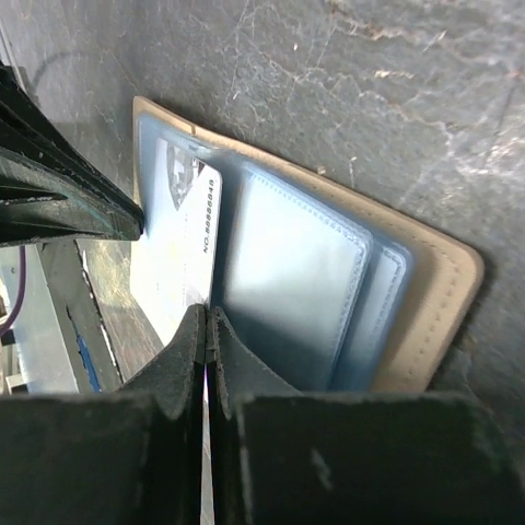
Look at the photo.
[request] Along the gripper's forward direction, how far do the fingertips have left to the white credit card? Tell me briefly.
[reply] Something like 0.029 meters.
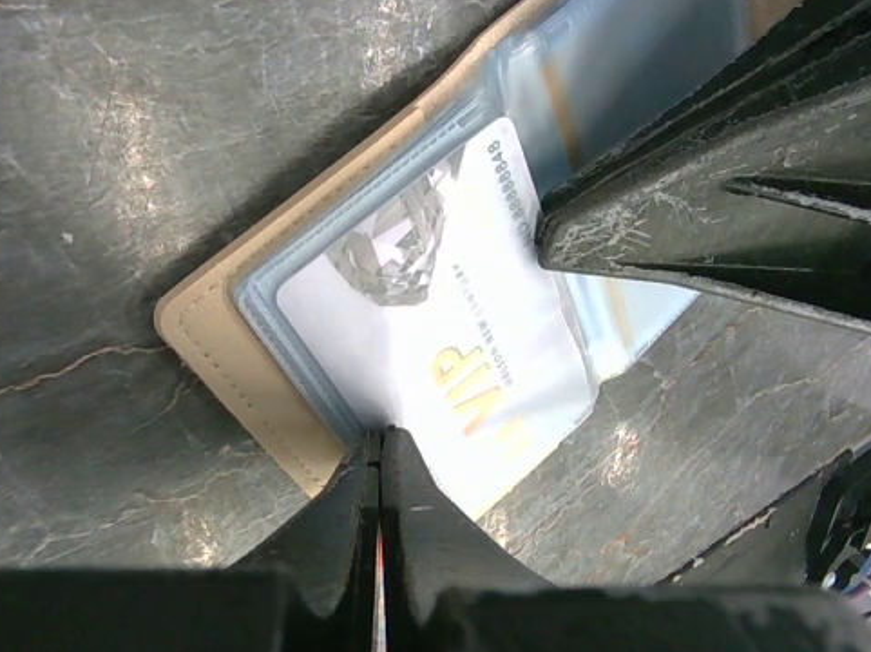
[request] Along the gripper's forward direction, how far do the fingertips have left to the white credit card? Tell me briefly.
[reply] Something like 0.015 meters.
